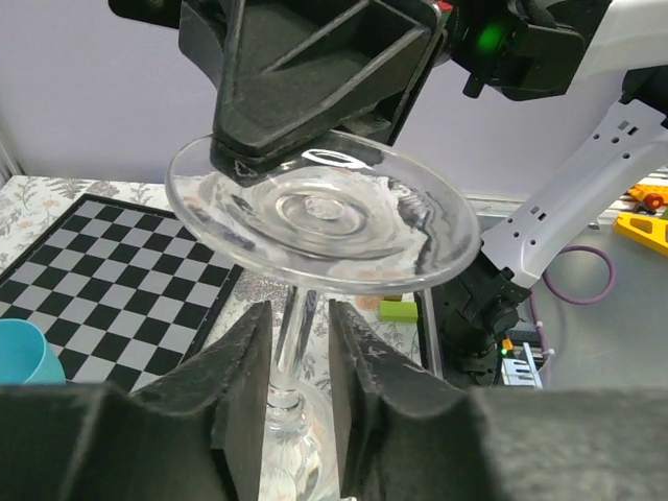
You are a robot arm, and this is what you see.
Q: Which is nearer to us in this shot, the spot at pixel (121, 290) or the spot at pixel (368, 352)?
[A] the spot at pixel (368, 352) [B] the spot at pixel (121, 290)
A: A
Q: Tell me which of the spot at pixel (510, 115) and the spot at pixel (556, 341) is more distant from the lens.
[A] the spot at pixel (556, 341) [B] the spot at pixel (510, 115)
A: B
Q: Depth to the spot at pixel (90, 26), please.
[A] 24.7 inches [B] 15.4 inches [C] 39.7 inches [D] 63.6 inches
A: A
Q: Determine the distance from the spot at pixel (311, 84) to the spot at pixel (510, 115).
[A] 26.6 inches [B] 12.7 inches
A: A
